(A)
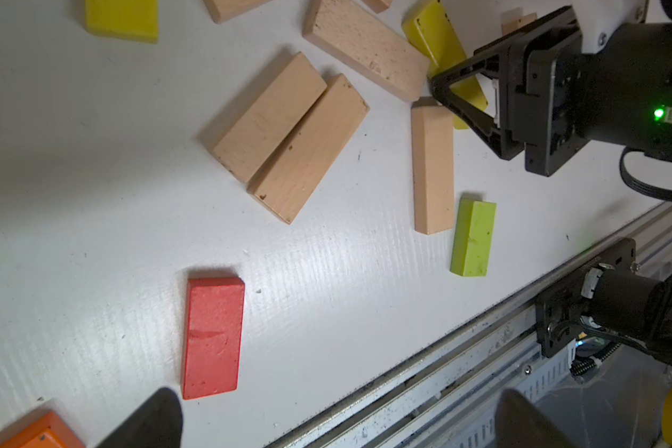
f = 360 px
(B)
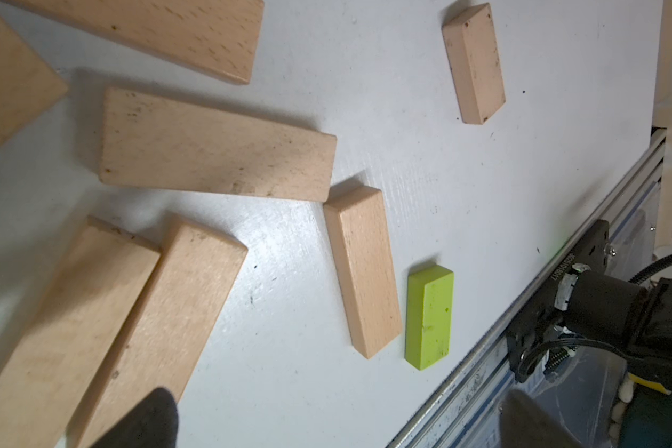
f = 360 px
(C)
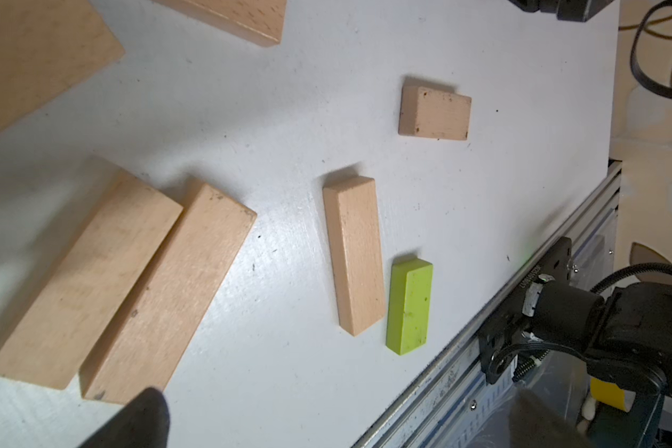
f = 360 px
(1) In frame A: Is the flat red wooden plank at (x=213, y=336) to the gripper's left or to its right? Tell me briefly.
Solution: Pretty sure it's left.
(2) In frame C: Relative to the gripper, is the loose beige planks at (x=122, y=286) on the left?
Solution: yes
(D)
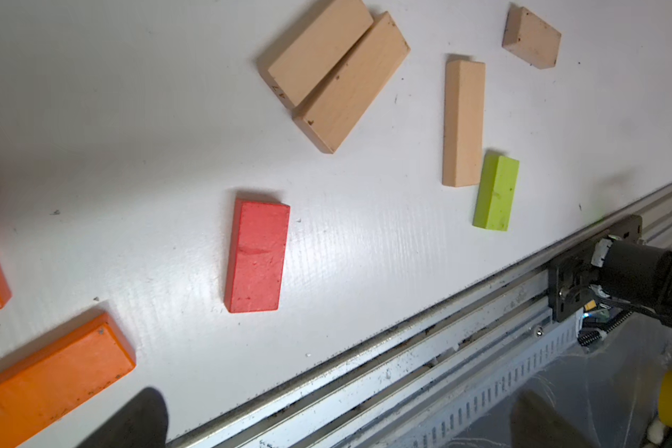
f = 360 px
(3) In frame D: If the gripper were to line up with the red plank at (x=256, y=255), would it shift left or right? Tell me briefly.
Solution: I'd say left.
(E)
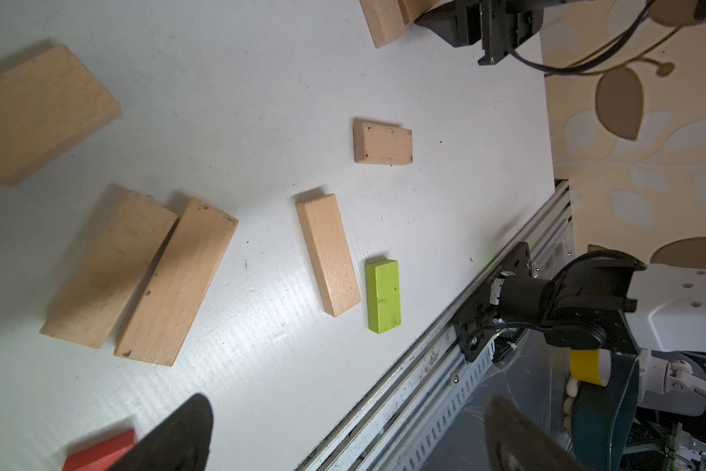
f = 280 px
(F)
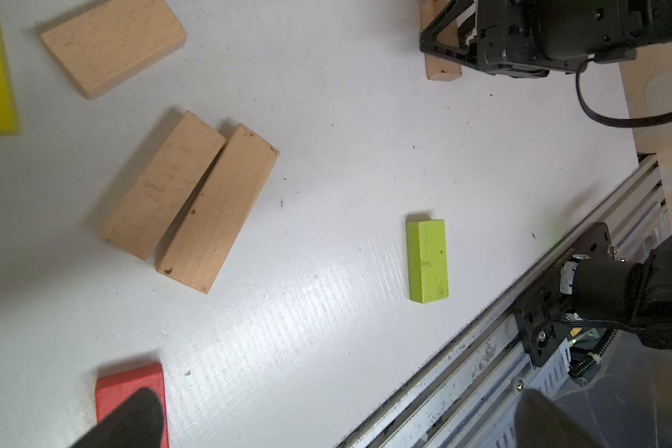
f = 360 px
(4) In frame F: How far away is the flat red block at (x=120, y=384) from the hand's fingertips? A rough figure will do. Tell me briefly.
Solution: Distance is 13 centimeters.
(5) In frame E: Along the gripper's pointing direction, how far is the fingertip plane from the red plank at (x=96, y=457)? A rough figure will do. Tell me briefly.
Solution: Approx. 2 centimeters.
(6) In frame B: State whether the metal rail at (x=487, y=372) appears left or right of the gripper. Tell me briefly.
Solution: Right for the metal rail at (x=487, y=372).
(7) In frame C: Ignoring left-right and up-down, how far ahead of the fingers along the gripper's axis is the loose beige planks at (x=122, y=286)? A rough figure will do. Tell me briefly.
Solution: Around 4 centimeters forward.
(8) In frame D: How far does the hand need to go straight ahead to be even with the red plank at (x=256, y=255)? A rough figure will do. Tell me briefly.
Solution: 11 centimeters in the pointing direction.
